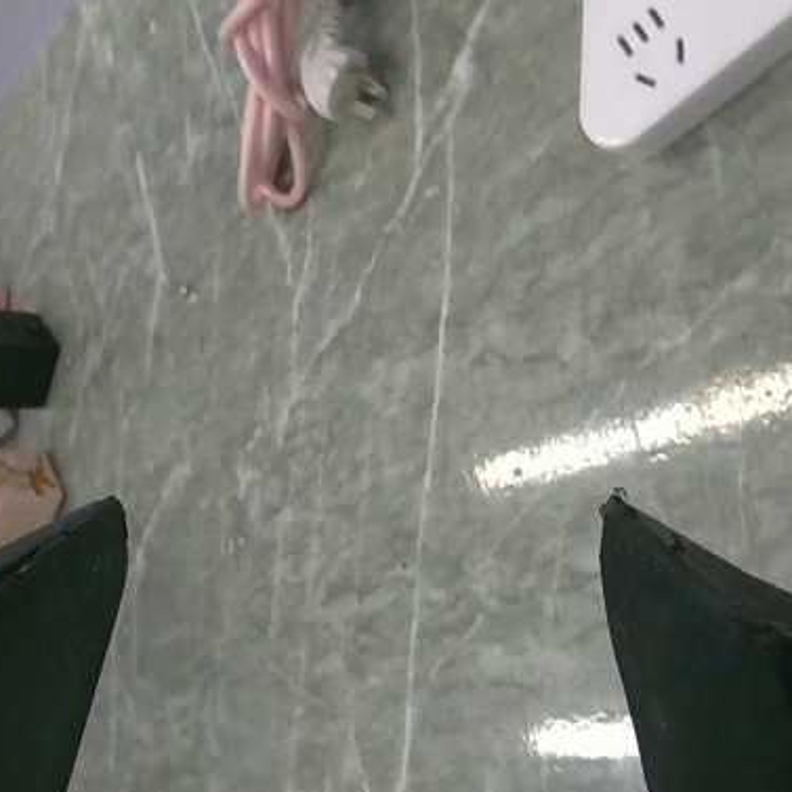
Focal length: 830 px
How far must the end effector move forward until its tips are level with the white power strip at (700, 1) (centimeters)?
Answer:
Roughly 18.8 centimeters.
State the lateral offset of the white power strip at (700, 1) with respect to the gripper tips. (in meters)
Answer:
Approximately 0.103 meters right.
